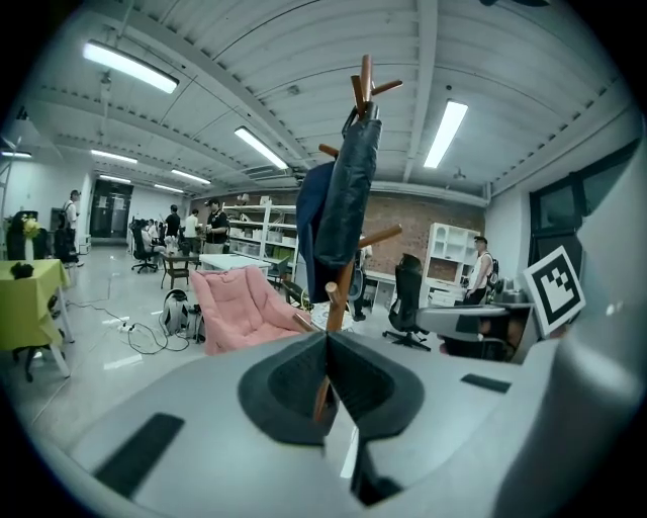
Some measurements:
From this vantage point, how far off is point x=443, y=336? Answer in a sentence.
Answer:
Point x=443, y=336 lies at roughly 13.3 centimeters from the camera.
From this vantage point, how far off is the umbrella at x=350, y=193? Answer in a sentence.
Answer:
The umbrella at x=350, y=193 lies at roughly 20.3 centimeters from the camera.
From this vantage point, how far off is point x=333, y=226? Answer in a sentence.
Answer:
Point x=333, y=226 lies at roughly 21.5 centimeters from the camera.
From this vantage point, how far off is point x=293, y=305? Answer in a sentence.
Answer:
Point x=293, y=305 lies at roughly 139.1 centimeters from the camera.
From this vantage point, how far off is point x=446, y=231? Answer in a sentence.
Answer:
Point x=446, y=231 lies at roughly 236.1 centimeters from the camera.
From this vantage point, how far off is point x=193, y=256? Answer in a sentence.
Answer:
Point x=193, y=256 lies at roughly 200.3 centimeters from the camera.
